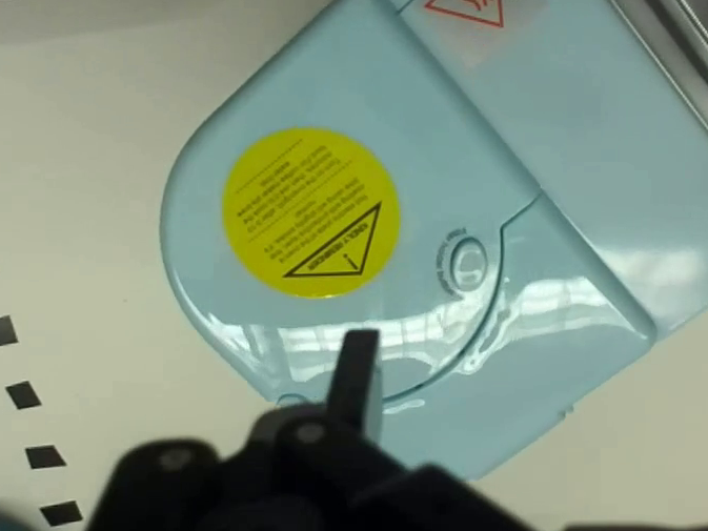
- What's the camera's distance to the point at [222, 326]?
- About 309 mm.
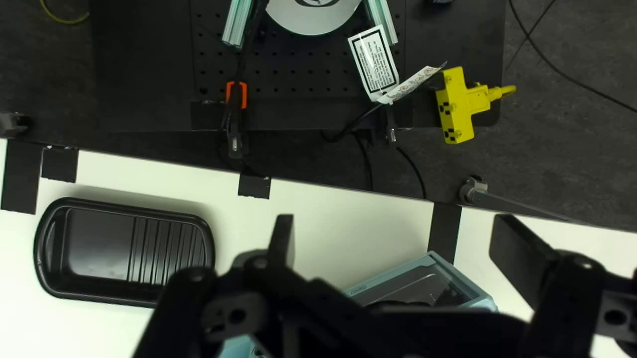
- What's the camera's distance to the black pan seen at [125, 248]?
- About 559 mm.
